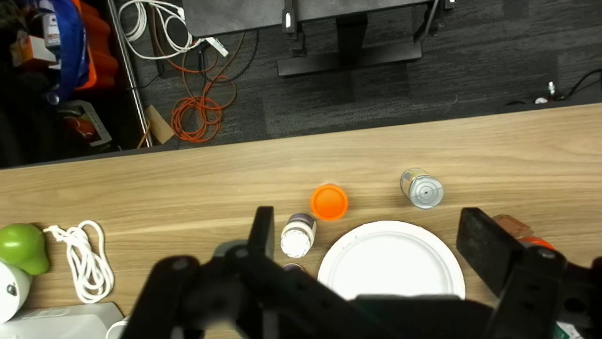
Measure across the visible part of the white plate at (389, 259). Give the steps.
Real size ≈ 19.7 cm
Edges: (322, 260), (456, 259)
Size in pixels = √((456 - 322)² + (260 - 259)²) = 134 px
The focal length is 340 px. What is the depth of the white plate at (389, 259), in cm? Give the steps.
Depth = focal length × real size / size in pixels = 340 × 19.7 / 134 = 50.0 cm
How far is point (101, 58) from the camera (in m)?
1.43
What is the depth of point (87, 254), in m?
0.60
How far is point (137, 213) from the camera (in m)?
0.58
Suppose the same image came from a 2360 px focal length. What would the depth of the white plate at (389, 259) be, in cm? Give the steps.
Depth = focal length × real size / size in pixels = 2360 × 19.7 / 134 = 347.0 cm
